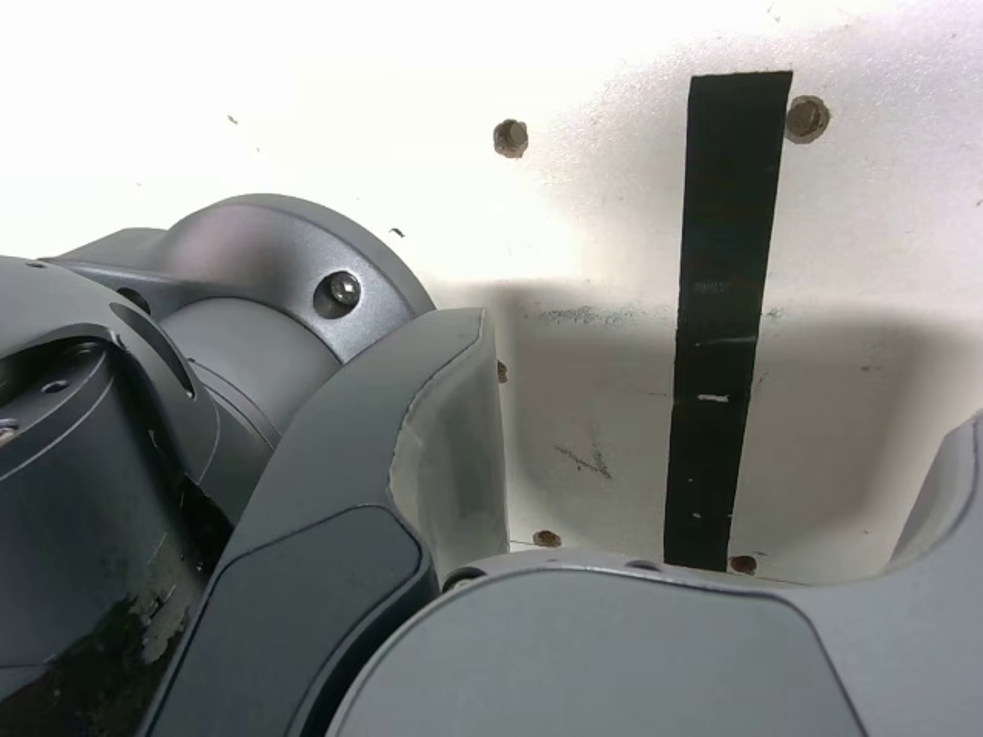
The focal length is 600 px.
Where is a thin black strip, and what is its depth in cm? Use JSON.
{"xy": [734, 123], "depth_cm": 12.8}
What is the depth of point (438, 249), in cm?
16.3
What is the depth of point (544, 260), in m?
0.156
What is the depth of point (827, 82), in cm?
12.0
